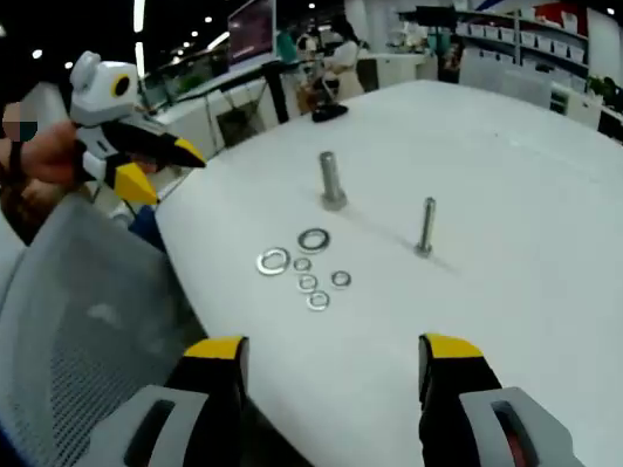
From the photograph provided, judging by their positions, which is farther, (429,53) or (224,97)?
(429,53)

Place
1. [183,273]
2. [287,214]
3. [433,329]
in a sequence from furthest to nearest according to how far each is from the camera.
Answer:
1. [287,214]
2. [183,273]
3. [433,329]

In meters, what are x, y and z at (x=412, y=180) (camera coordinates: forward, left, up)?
(0.312, -0.137, 0.071)

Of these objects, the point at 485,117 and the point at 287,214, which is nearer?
the point at 287,214

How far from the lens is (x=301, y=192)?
13.48 inches

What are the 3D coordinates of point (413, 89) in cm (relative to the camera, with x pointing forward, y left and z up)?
(77.0, -38.5, 54.9)

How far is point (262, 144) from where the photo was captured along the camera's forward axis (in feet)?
1.75

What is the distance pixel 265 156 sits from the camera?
472 mm

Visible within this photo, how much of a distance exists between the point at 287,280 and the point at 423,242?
132 millimetres

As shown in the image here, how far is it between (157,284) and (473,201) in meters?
0.41

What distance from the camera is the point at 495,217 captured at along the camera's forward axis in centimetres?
22.9

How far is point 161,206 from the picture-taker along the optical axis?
41.7cm

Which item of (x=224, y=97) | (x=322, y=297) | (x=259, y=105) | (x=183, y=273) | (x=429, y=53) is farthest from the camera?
(x=429, y=53)

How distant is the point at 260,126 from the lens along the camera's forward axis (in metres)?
2.20

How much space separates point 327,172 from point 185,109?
2352mm

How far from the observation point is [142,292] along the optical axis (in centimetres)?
23.0

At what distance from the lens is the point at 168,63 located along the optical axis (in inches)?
122.09

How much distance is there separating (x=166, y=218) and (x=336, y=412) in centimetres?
38.8

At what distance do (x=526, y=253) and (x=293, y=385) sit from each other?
0.25 m

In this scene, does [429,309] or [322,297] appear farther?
[322,297]

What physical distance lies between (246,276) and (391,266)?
5.64 inches

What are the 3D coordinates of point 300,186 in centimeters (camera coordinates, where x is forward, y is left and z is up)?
(35.6, 1.6, 6.8)

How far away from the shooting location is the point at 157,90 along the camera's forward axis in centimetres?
323.7
